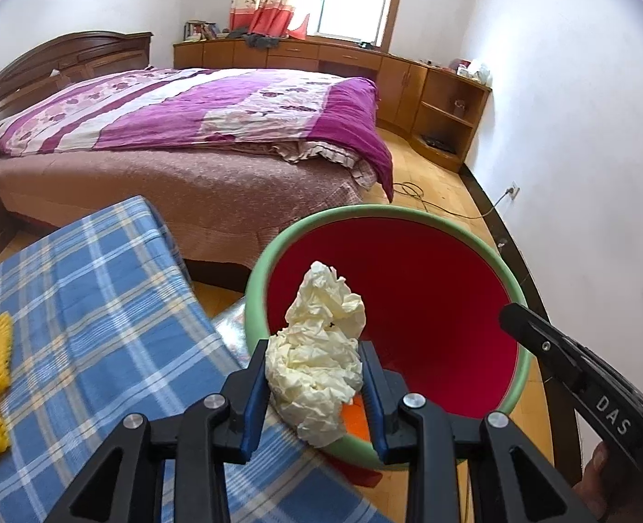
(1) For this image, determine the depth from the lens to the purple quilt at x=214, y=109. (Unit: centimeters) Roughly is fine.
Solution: 65 centimeters.
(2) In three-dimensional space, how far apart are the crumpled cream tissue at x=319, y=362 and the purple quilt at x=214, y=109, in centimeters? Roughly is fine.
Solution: 77 centimeters.
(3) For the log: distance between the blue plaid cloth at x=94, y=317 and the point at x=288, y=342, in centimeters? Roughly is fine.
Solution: 19 centimeters.
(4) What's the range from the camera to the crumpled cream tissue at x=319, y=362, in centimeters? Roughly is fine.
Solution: 9 centimeters.
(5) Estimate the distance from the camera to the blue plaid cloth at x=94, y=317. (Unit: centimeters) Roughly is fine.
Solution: 17 centimeters.
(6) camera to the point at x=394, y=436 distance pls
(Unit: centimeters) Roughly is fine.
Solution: 6 centimeters.
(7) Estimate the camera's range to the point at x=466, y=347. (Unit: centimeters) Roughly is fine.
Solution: 27 centimeters.
